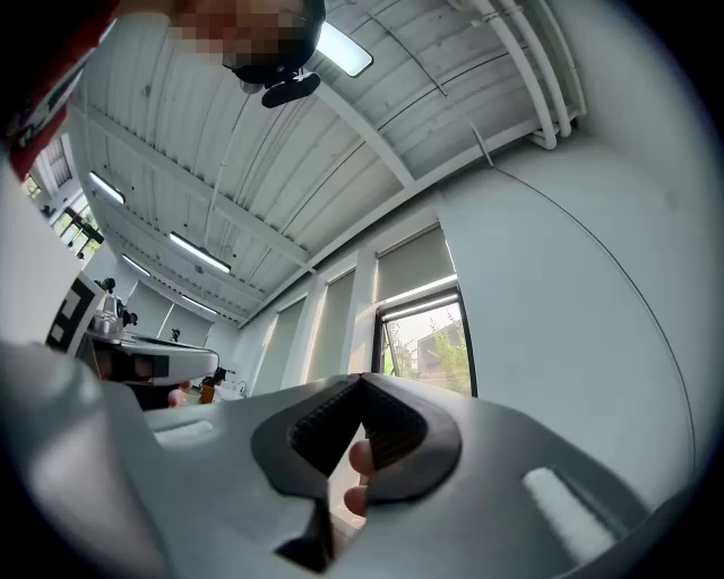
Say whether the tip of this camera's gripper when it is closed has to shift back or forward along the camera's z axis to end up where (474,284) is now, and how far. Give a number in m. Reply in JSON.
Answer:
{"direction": "forward", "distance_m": 0.624}

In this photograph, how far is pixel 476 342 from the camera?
0.606 metres

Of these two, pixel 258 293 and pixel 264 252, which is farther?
pixel 258 293

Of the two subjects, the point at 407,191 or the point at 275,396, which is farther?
the point at 407,191

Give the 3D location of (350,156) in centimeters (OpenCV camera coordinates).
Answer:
(-9.7, -116.8, 126.9)

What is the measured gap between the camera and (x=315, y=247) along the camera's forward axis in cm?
223.1

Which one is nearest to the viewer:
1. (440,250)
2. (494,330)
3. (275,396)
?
(275,396)

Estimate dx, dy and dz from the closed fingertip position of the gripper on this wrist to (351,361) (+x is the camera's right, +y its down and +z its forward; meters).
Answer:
(-0.058, 0.407, 0.957)

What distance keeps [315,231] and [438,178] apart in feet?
4.813

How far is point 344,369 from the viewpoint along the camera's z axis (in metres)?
1.046

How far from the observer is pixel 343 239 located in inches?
71.51

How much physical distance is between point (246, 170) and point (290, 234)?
3.052 ft

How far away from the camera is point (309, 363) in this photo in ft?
5.662

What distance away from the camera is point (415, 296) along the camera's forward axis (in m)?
1.254

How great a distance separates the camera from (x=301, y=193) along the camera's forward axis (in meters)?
1.608

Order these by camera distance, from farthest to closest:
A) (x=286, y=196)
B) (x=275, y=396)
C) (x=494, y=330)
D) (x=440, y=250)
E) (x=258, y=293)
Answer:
(x=258, y=293) → (x=286, y=196) → (x=440, y=250) → (x=494, y=330) → (x=275, y=396)

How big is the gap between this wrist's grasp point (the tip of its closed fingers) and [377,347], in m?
1.237

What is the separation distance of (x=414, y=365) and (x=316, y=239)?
1818mm

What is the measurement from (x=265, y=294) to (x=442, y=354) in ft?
11.856

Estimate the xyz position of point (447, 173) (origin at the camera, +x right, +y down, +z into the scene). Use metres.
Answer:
(0.677, -0.921, 1.111)

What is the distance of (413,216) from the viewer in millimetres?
1368

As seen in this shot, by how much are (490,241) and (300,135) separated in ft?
5.397

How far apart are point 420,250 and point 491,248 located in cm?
68.5

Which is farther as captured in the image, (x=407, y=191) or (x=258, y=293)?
(x=258, y=293)

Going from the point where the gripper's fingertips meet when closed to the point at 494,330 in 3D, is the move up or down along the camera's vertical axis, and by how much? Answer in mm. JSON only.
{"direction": "down", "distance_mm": 108}

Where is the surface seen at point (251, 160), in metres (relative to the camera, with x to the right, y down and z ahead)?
(-1.084, -1.295, 1.281)

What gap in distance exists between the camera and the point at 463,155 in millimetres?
969
